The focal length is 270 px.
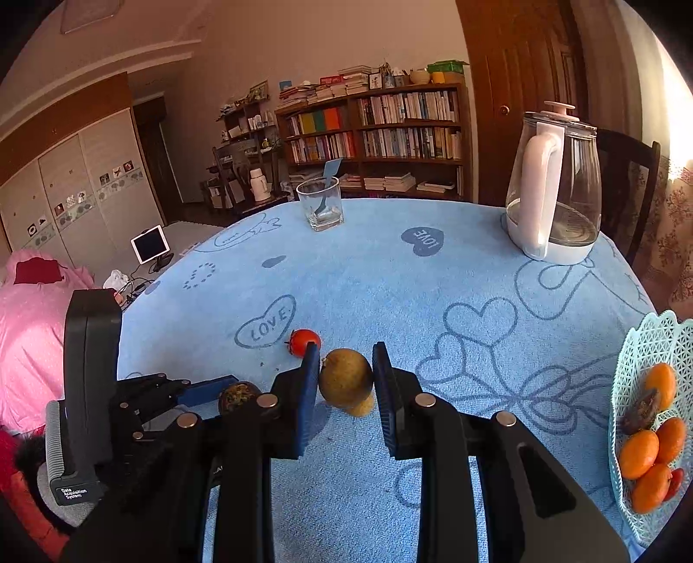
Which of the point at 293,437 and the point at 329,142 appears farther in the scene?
the point at 329,142

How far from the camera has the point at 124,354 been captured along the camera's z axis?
0.264 m

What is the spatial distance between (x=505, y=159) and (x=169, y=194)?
17.780 feet

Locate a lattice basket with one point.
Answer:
(641,347)

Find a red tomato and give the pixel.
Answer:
[303, 340]

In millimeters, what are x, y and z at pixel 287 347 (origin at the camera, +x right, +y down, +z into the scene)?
(-55, 62, 251)

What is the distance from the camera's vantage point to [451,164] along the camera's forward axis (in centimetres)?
158.7

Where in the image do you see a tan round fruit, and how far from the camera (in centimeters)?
[345,376], 11.3 centimeters

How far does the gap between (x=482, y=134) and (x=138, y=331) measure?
2.001m

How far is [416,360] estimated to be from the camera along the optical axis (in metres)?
0.212

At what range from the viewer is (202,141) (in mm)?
3163

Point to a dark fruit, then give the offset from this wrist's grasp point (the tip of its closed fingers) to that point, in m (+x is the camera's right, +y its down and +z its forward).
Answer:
(236, 396), offset (-0.084, 0.051, 0.052)

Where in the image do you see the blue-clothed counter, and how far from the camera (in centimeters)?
(390,294), 28.2 centimeters

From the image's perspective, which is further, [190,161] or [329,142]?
[190,161]

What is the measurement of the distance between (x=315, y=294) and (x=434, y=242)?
0.178 m

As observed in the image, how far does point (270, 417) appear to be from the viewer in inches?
2.84

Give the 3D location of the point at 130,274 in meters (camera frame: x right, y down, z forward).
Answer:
(-1.428, -0.062, 1.364)

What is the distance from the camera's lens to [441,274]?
0.292 metres

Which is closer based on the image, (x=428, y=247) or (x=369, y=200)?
(x=428, y=247)

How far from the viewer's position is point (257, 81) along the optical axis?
83.43 inches

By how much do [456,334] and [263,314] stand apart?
20.6cm

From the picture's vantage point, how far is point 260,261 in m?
0.385
